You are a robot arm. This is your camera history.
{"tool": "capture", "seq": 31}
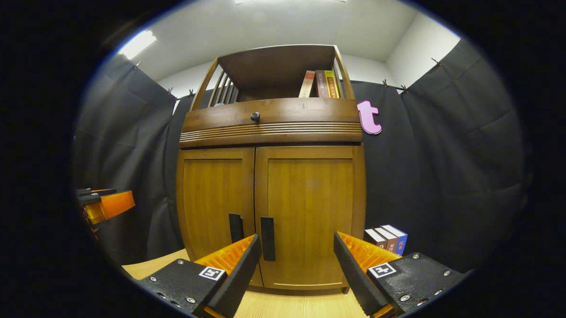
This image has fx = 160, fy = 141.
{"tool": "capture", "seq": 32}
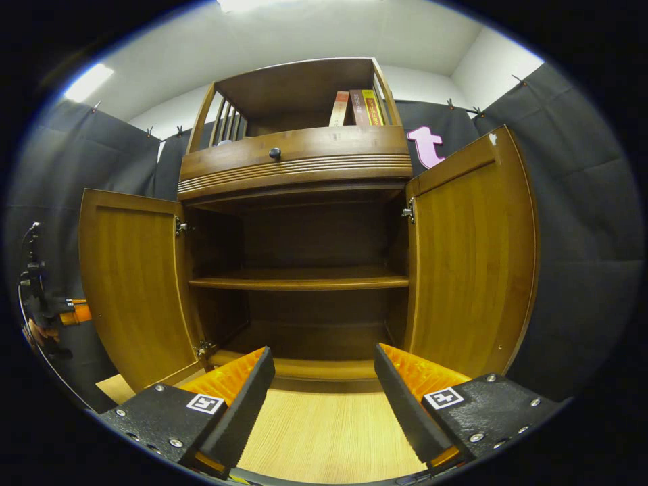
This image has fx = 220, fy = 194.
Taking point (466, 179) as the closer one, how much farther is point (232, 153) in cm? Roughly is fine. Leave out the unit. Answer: 24
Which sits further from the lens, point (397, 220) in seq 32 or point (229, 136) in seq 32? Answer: point (229, 136) in seq 32
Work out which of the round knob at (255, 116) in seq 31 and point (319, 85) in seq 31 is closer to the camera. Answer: round knob at (255, 116) in seq 31
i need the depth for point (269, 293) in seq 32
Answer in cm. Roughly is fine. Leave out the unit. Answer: 86
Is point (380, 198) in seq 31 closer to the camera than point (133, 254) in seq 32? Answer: Nope
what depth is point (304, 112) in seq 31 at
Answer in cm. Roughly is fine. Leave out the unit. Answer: 40
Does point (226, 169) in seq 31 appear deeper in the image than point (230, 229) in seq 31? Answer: Yep
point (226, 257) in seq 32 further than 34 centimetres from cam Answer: Yep
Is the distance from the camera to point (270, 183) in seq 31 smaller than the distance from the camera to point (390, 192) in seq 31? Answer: Yep
